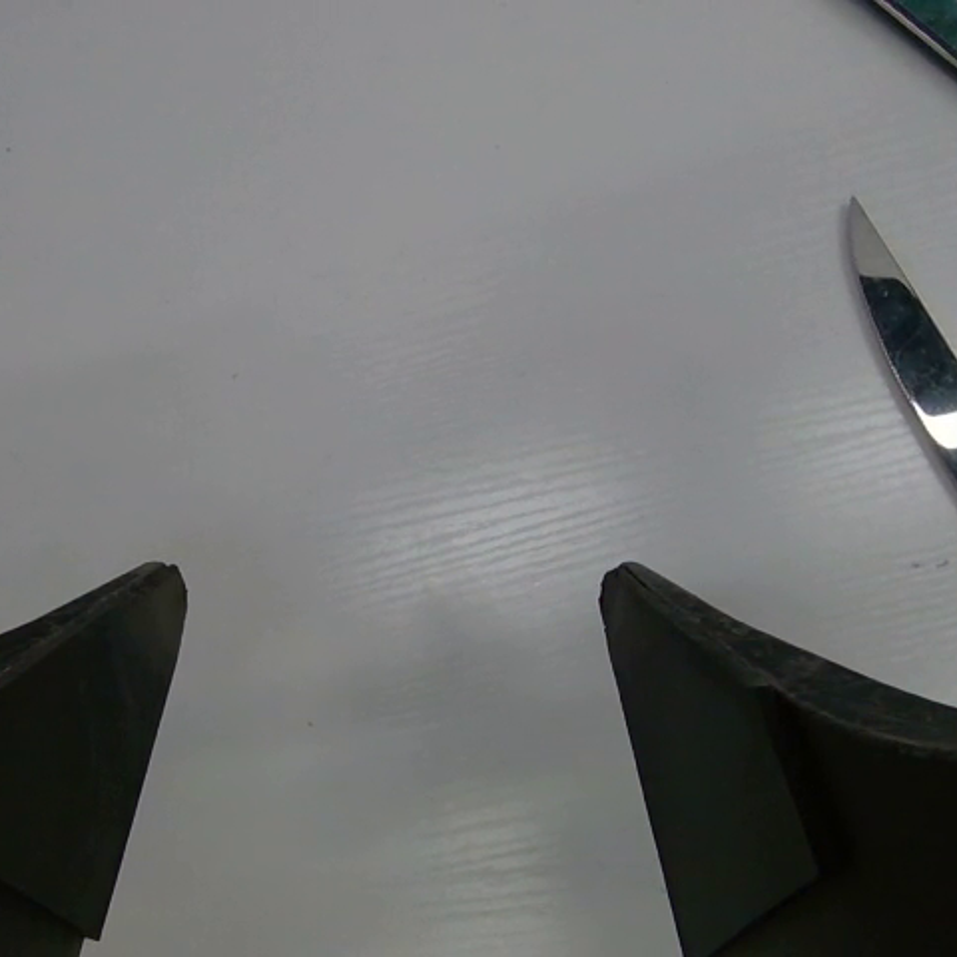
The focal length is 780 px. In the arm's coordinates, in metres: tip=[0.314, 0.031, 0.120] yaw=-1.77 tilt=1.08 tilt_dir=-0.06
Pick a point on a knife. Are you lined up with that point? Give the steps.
Knife: pixel (942, 399)
Where the gripper would land if lowered straight down: (483, 595)
Error right in the picture ~ 0.138 m
Error up in the picture ~ 0.054 m
Picture right, in the arm's axes = (cos(yaw), sin(yaw)) = (cos(-1.77), sin(-1.77)) = (-0.198, -0.980)
Picture up, in the arm's axes = (-sin(yaw), cos(yaw)) = (0.980, -0.198)
Move = error right * picture right + error up * picture up = 0.138 * (-0.198, -0.980) + 0.054 * (0.980, -0.198) = (0.026, -0.146) m
Target = tip + move = (0.314, 0.031) + (0.026, -0.146) = (0.340, -0.115) m
Distance to move = sqrt(0.026**2 + (-0.146)**2) = 0.148 m
Lined up (within 0.02 m)? 0.148 >= 0.02, so no
